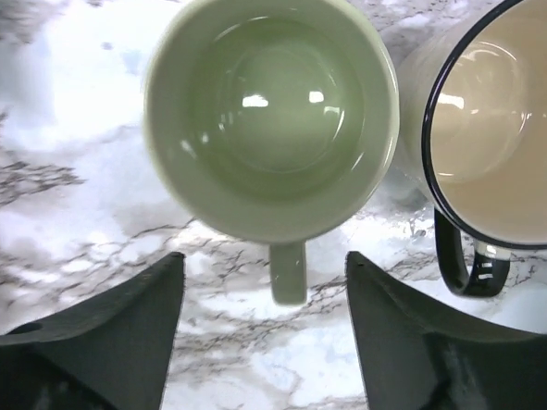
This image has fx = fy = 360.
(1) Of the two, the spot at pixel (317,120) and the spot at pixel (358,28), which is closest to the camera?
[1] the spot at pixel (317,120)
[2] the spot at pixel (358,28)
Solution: 2
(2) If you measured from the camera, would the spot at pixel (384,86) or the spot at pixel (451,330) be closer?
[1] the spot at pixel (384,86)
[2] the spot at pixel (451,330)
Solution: 2
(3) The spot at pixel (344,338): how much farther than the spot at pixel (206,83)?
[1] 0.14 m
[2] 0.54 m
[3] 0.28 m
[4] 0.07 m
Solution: 4
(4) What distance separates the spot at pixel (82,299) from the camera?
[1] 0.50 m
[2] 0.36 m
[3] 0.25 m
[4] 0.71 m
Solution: 3
